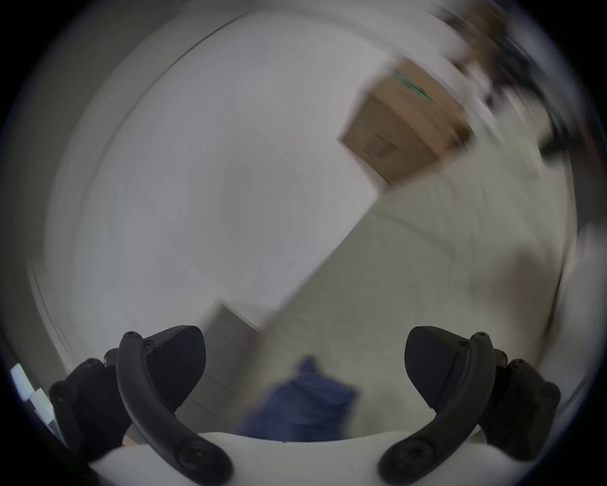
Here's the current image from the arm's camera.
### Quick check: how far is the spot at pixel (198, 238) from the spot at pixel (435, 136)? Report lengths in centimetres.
Around 159 cm

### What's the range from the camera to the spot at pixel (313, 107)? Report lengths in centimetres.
Around 109 cm

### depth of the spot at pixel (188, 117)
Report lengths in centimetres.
Around 101 cm

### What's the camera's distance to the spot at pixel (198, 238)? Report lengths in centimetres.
Around 118 cm

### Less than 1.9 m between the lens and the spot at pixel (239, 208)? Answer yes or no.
Yes

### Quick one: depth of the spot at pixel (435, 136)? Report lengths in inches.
Around 24 in

